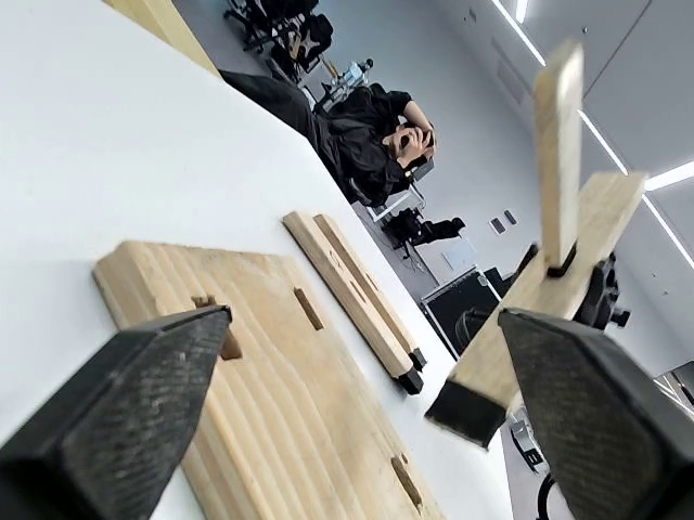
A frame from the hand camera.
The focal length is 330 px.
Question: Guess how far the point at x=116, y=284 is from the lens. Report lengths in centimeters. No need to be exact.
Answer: It's 15 cm away.

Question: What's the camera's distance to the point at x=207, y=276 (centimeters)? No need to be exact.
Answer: I'd estimate 18 cm.

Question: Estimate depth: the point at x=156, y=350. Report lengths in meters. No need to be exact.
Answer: That's 0.06 m.

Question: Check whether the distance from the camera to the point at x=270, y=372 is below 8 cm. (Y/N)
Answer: N

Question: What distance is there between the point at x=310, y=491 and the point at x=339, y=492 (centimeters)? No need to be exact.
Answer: About 2 cm apart.

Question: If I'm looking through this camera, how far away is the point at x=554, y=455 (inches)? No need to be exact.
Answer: It's about 3 in away.

